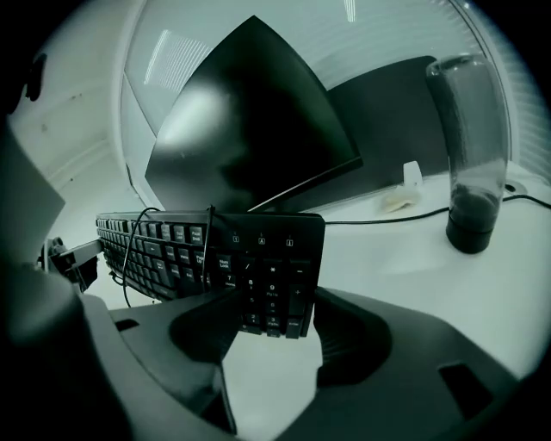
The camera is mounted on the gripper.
**Question:** How far off is pixel (x=331, y=185) from pixel (x=365, y=175)? In cm, please. Use a full sentence.
**Answer:** The estimated distance from pixel (x=331, y=185) to pixel (x=365, y=175) is 8.6 cm.

**Question:** Range to pixel (x=177, y=134)? In cm, please. Use a full sentence.
**Answer:** Pixel (x=177, y=134) sits 24.0 cm from the camera.

**Question:** What distance is pixel (x=372, y=295) from the camera at? In cm, please. Use a full sentence.
**Answer:** Looking through the camera, pixel (x=372, y=295) is about 13.2 cm away.

**Question:** Say which is nearer to the lens: pixel (x=365, y=175) or pixel (x=197, y=197). Use a full sentence.
**Answer:** In this photo, of pixel (x=365, y=175) and pixel (x=197, y=197), the one closer to the camera is pixel (x=365, y=175).

**Question:** Depth check: is pixel (x=342, y=270) in front of pixel (x=227, y=282) from the camera's point of view? Yes or no?
**Answer:** No.

**Question:** I need the actual distance from pixel (x=227, y=282) to pixel (x=177, y=134), not the on-screen one. In cm, please. Use a full sentence.
**Answer:** The estimated distance from pixel (x=177, y=134) to pixel (x=227, y=282) is 36.9 cm.

**Question:** Please report the distance between the lens and pixel (x=331, y=185). In cm, please. Use a full sentence.
**Answer:** The depth of pixel (x=331, y=185) is 30.7 cm.

